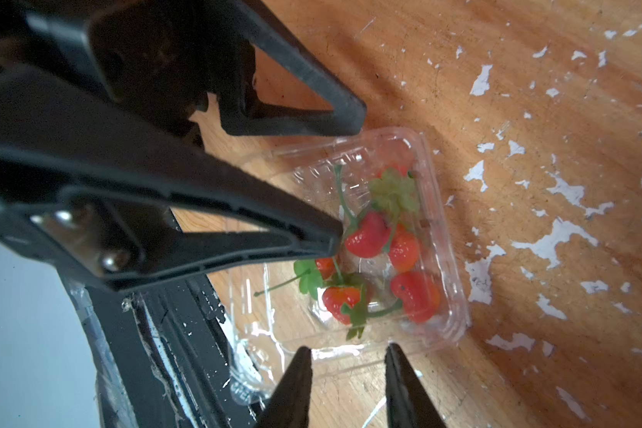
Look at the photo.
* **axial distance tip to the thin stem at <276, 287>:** 7.8 centimeters.
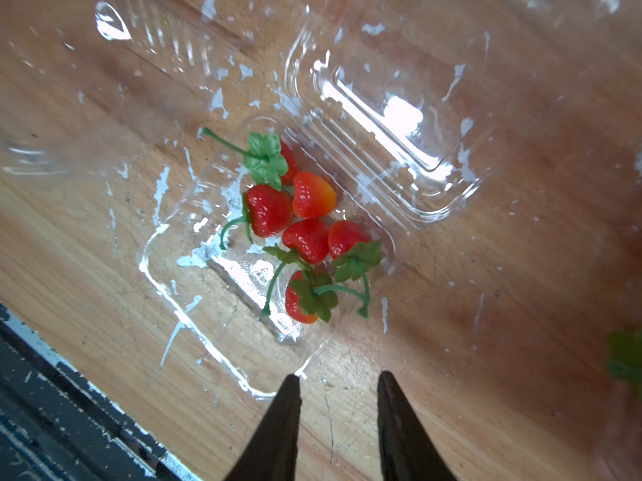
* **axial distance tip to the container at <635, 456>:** 1.7 centimeters.
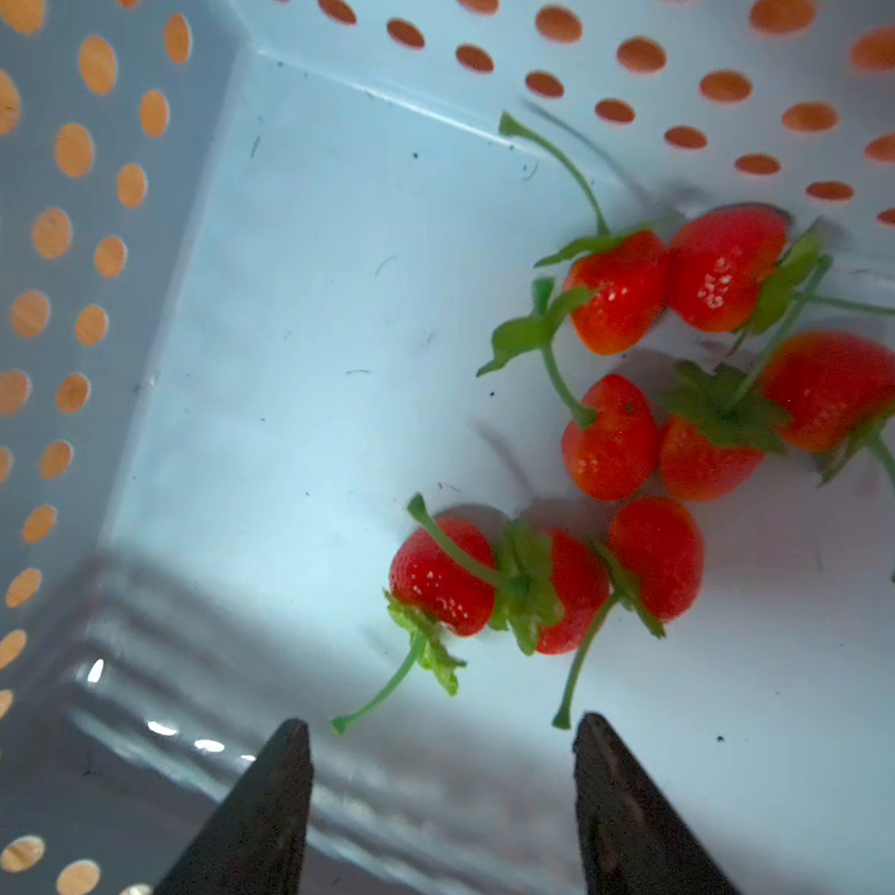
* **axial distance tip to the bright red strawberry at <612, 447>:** 4.1 centimeters.
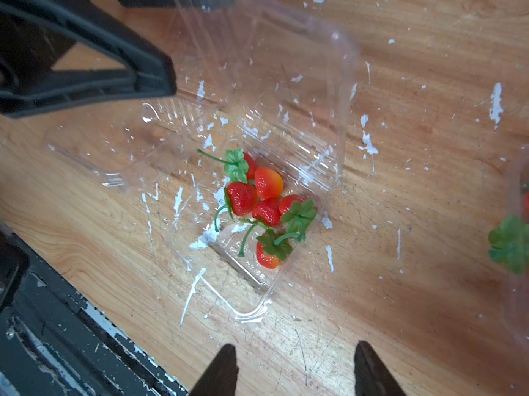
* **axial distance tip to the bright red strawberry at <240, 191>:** 12.6 centimeters.
